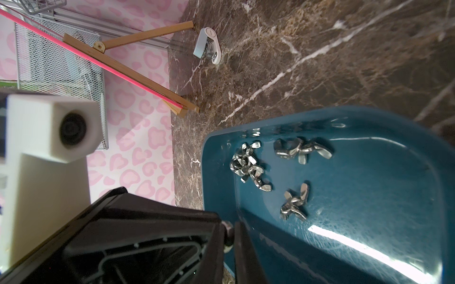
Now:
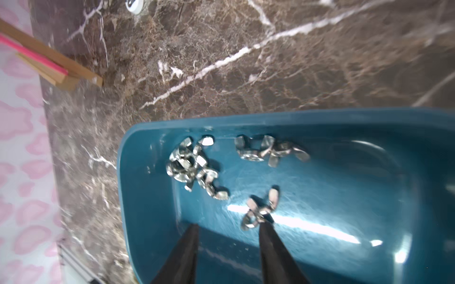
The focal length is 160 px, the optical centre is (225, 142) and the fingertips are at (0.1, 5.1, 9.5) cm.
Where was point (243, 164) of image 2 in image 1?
[282, 163]
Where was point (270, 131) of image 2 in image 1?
[298, 134]
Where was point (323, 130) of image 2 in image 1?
[340, 129]
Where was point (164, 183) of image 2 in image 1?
[228, 176]
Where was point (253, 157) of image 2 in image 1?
[286, 155]
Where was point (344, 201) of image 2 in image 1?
[369, 197]
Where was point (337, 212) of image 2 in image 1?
[363, 208]
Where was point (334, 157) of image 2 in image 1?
[355, 154]
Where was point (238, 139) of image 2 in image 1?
[276, 141]
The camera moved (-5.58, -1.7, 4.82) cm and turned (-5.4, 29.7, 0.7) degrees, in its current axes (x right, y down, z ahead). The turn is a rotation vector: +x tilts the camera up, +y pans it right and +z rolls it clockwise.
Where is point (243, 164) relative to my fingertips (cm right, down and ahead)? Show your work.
Match in image 1: (282, 163)
Lens distortion: small
Without the rotation = (282, 163) rotated by (5.4, -29.7, -0.7) degrees = (197, 147)
Parallax in x = 197 − 243 = -46 px
Pixels from centre = 197 − 225 = -28 px
Depth = (focal length × move right − pixels from centre × move ahead) ÷ parallax = (160 × (-5.58) − (-28) × 4.82) ÷ (-46) = (-892.8 − (-134.96)) ÷ (-46) = -757.84 ÷ (-46) = 16.5 cm
Right of the camera ≈ 1.9 cm
Down from the camera ≈ 2.1 cm
Offset = (right, down, depth) − fingertips = (1.9, 2.1, 16.5) − (0.1, 5.1, 9.5) = (1.8, -3.0, 7.0) cm
Between the fingers? no
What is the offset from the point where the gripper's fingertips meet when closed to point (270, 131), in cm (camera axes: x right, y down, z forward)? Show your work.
Match in image 1: (298, 134)
Lens distortion: small
Without the rotation = (298, 134) rotated by (5.4, -29.7, -0.7) degrees = (211, 119)
Parallax in x = 211 − 270 = -59 px
Pixels from centre = 211 − 225 = -14 px
Depth = (focal length × move right − pixels from centre × move ahead) ÷ parallax = (160 × (-5.58) − (-14) × 4.82) ÷ (-59) = (-892.8 − (-67.48)) ÷ (-59) = -825.32 ÷ (-59) = 14.0 cm
Right of the camera = (x − centre x) × depth ÷ focal length = (270 − 225) × 14.0 ÷ 160 = 3.9 cm
Down from the camera = (y − centre y) × depth ÷ focal length = (131 − 142) × 14.0 ÷ 160 = -1.0 cm
Offset = (right, down, depth) − fingertips = (3.9, -1.0, 14.0) − (0.1, 5.1, 9.5) = (3.8, -6.1, 4.5) cm
Between the fingers? no
